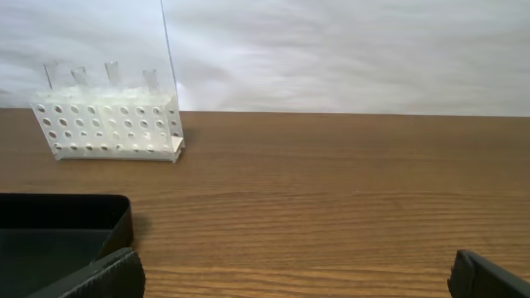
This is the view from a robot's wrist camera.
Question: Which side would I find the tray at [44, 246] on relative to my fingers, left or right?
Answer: Left

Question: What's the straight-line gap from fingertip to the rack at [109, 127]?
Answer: 438 millimeters

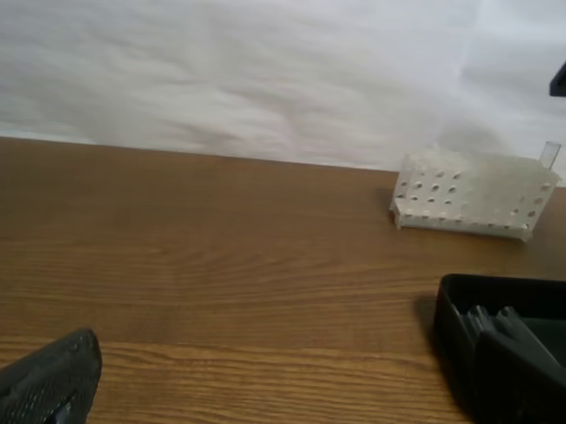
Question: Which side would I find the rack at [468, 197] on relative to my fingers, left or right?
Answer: Right

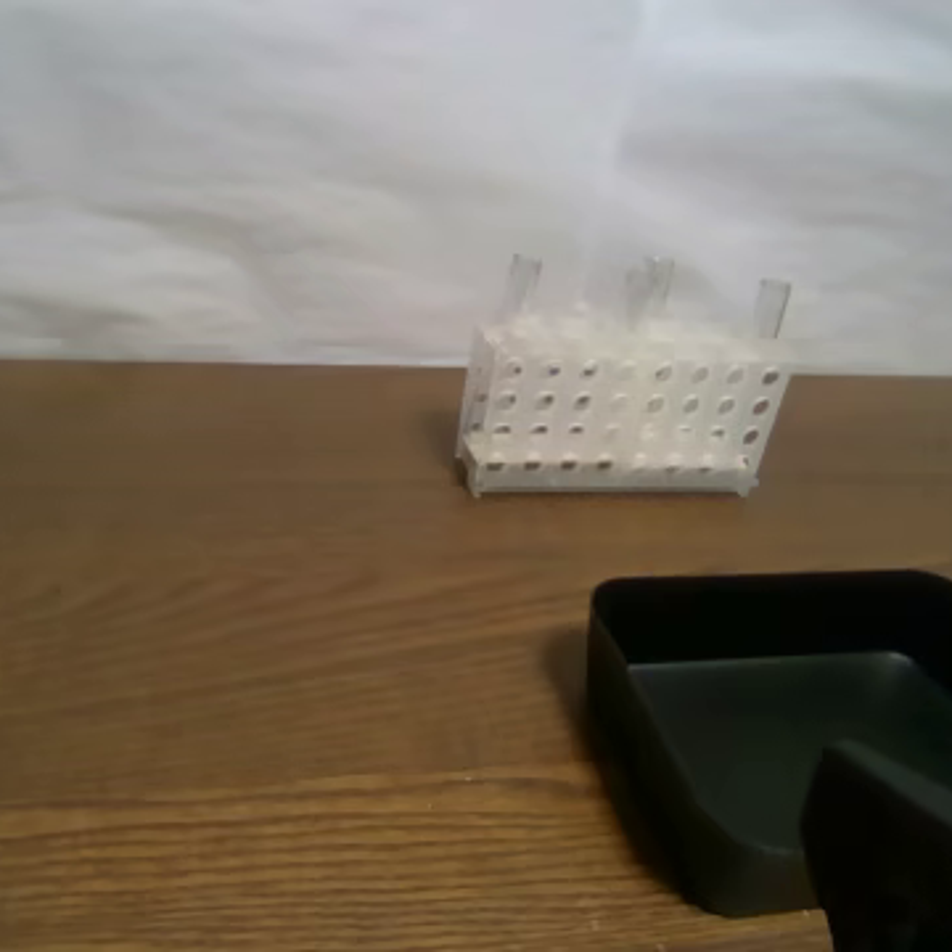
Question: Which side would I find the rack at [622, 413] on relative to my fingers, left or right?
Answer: Right

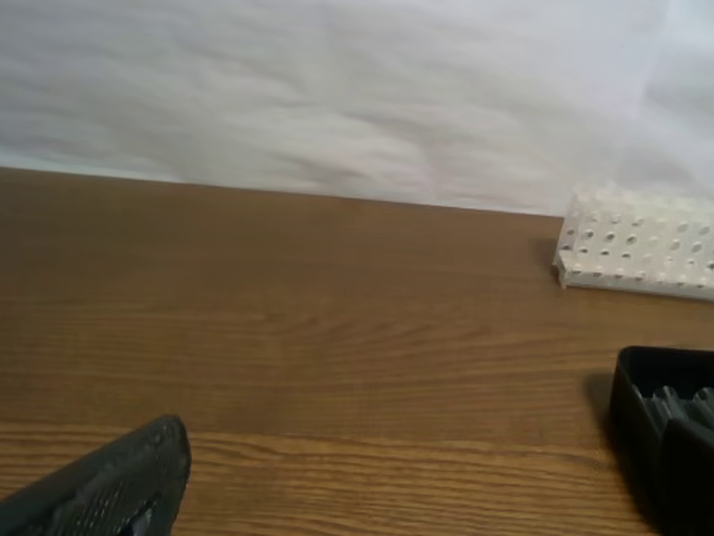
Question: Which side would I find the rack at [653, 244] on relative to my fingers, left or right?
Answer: Right

